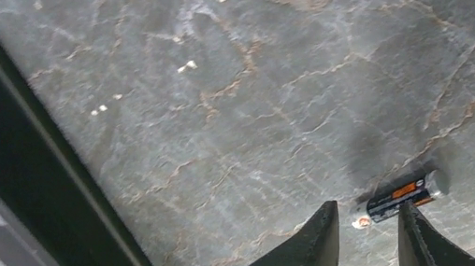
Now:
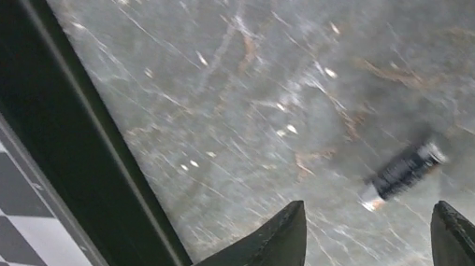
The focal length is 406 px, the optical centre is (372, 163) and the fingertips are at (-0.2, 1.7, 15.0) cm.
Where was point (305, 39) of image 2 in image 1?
out of view
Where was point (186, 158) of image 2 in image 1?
[94, 102]
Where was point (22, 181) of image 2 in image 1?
out of view
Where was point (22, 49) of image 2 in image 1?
out of view
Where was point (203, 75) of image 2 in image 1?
[93, 4]
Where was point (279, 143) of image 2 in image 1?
[182, 80]
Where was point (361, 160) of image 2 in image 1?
[264, 96]
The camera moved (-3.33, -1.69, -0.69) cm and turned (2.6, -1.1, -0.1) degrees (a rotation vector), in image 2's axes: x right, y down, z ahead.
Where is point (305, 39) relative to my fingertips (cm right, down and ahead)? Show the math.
In image 1: out of view, so can't triangulate
Depth ≈ 13.9 cm
Right of the camera = (x - centre x) · depth / focal length = (305 - 372) · 13.9 / 406 = -2.3 cm
Down from the camera = (y - centre y) · depth / focal length = (39 - 163) · 13.9 / 406 = -4.2 cm
Offset = (right, down, depth) - fingertips = (-2.3, -4.2, 13.9) - (-0.2, 1.7, 15.0) = (-2.1, -5.9, -1.1) cm
If I closed now, would that point be between the fingertips? no
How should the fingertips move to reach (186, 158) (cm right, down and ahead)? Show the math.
In image 1: (94, 102)
Lens distortion: small
Corrected for the turn = (94, 102) rotated by (-2.6, 1.1, 0.1) degrees = (107, 121)
Shift in x = 107 - 186 = -79 px
Pixels from centre = 107 - 372 = -265 px
Depth = (focal length · move right - pixels from centre · move ahead) / shift = (406 · (-3.33) - (-265) · (-0.69)) / (-79) = (-1351.98 - 182.85) / (-79) = -1534.83 / (-79) = 19.4 cm
Right of the camera = (x - centre x) · depth / focal length = (186 - 372) · 19.4 / 406 = -8.9 cm
Down from the camera = (y - centre y) · depth / focal length = (158 - 163) · 19.4 / 406 = -0.2 cm
Offset = (right, down, depth) - fingertips = (-8.9, -0.2, 19.4) - (-0.2, 1.7, 15.0) = (-8.7, -1.9, 4.4) cm
If I closed now, would that point be between the fingertips? no
